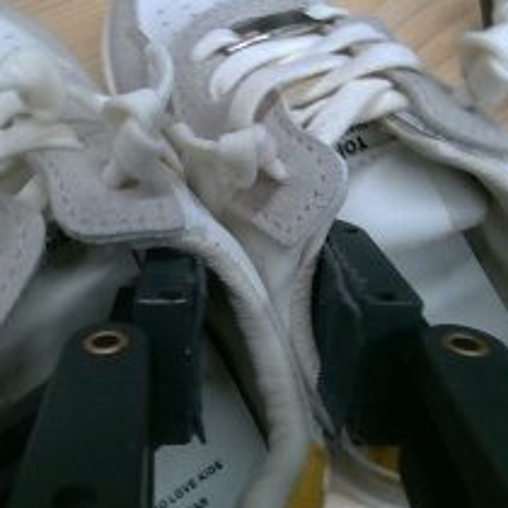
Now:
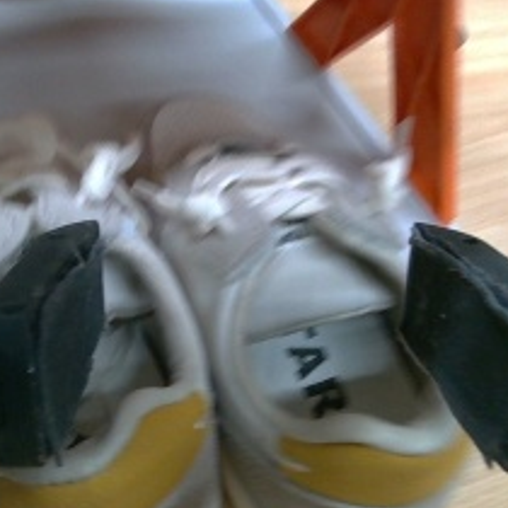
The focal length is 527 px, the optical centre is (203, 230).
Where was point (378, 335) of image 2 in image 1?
moved
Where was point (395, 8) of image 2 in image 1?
out of view
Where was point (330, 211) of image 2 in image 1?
moved
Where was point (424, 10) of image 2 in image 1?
out of view
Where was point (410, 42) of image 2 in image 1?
out of view
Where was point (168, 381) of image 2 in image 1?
on the gripper
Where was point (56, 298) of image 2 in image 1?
on the gripper
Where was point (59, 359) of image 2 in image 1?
on the gripper
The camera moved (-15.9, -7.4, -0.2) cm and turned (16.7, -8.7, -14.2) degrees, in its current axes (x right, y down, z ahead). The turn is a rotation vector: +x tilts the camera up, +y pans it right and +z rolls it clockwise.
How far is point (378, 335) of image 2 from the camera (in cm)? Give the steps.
Match in image 1: it moved, so can't triangulate
Depth ≈ 11.5 cm
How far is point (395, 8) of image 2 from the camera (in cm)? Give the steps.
Match in image 1: out of view, so can't triangulate
Depth ≈ 20.8 cm
